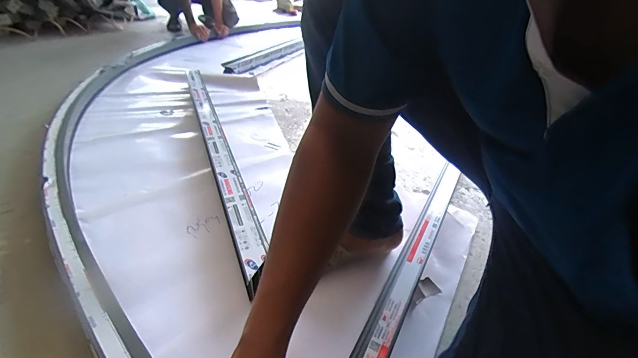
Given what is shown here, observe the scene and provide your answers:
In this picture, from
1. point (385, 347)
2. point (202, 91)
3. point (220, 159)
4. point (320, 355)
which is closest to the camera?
point (385, 347)

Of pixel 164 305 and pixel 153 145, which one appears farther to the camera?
pixel 153 145

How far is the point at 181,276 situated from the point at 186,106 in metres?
0.858

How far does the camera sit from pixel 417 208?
89.1 centimetres

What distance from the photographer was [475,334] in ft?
1.235

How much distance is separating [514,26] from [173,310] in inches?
24.87

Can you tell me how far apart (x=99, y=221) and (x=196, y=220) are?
20.6cm

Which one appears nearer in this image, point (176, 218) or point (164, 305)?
point (164, 305)

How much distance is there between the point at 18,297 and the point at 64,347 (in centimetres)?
14.0

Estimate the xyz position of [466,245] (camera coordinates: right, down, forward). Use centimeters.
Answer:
(32.1, 14.4, 75.3)

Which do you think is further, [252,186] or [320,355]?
[252,186]

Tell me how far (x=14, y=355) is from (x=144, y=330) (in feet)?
0.652

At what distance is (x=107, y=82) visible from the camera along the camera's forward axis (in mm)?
1444

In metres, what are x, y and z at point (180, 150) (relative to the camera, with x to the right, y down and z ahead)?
(-0.453, -0.095, 1.136)

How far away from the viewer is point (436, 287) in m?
0.650

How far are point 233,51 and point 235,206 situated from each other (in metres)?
1.756

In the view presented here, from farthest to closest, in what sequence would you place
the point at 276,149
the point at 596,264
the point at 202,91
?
the point at 202,91
the point at 276,149
the point at 596,264

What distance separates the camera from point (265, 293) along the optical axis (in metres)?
0.336

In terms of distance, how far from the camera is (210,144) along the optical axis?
962 millimetres

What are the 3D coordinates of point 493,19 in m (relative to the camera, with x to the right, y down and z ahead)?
(0.129, -0.118, 0.256)

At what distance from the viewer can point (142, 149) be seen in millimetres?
1060

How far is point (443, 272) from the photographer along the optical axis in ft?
2.264

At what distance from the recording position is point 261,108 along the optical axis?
1339 millimetres
